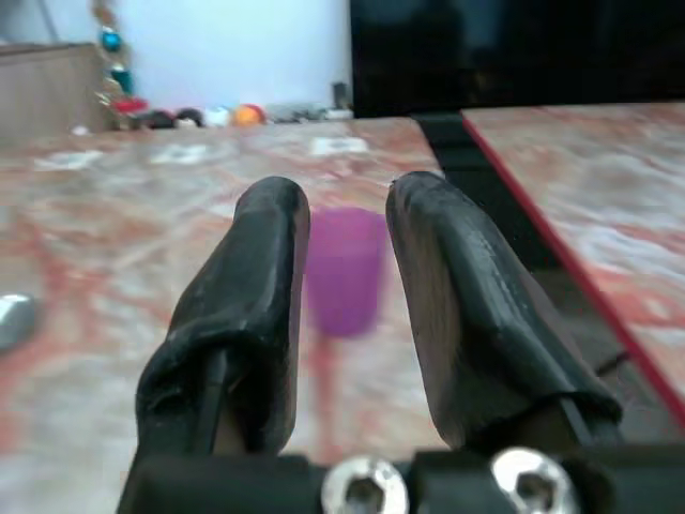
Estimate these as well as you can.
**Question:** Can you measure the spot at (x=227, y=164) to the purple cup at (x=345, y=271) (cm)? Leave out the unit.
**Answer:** 49.1

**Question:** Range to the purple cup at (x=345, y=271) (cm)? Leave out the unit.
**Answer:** 27.6

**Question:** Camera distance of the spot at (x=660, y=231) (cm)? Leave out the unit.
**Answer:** 41.2

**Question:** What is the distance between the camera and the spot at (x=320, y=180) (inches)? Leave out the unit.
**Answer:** 24.1

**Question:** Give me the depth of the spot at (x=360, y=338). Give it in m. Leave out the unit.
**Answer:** 0.317

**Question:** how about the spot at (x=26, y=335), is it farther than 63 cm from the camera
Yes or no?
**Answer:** no

